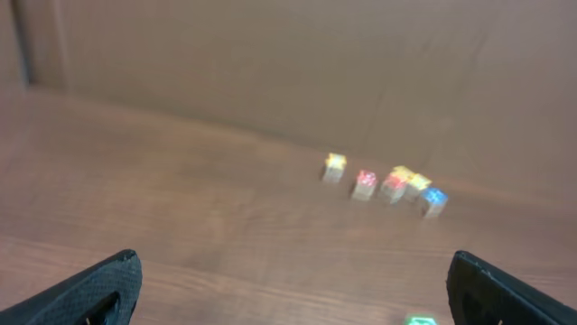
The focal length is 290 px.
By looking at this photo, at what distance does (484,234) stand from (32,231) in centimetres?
59.0

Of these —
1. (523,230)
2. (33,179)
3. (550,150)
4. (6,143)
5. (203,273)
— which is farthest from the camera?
(550,150)

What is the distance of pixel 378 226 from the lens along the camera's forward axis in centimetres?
42.0

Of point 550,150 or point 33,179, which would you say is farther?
point 550,150

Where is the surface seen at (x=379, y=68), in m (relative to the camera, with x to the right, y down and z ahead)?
(0.176, -0.182, 0.564)

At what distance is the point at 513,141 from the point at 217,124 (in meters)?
0.632

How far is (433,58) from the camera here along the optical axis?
54.9cm

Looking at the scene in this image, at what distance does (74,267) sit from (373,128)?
1.781 feet

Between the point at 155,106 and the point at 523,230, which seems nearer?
the point at 523,230

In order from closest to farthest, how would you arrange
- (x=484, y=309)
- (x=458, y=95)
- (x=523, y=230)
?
(x=484, y=309) → (x=523, y=230) → (x=458, y=95)

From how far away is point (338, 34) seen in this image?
0.542 meters

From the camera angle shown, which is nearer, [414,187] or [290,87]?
[414,187]

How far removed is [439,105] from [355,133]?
0.575ft

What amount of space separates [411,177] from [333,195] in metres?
0.153

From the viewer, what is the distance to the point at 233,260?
0.314 m

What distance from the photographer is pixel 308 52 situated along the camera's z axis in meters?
0.562

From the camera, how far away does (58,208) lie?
0.328 metres

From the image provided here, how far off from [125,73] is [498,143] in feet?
2.655

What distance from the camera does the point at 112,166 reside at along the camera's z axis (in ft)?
1.371

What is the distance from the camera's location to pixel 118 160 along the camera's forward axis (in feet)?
1.425

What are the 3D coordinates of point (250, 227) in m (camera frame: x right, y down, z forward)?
(-0.047, 0.081, 0.363)

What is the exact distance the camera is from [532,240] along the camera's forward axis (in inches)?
18.38

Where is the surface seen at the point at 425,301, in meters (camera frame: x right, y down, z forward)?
(0.150, 0.151, 0.316)
